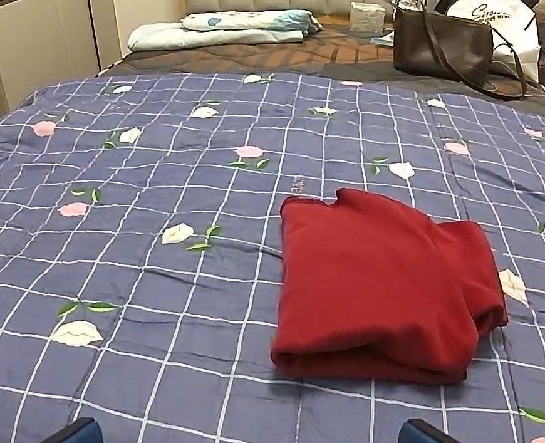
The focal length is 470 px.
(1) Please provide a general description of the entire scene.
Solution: A folded red cloth item rests on a blue bedspread patterned with white grid lines, flowers and green leaves. Behind it, a brown patterned surface holds a dark handbag, a white bag and some folded light-coloured fabric. The dark tips of a gripper are partly visible along the bottom edge.
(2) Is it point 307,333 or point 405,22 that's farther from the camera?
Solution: point 405,22
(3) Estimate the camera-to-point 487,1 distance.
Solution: Somewhere near 57.0 inches.
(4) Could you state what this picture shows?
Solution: The picture shows a folded red cloth item lying on a blue, floral, grid-patterned bedspread, with a dark handbag and other items in the background.
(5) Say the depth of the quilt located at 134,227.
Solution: 24.8 inches or so.
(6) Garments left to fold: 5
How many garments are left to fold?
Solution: There are 5 garments left to fold.
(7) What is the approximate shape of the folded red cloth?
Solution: Roughly rectangular, with uneven edges.
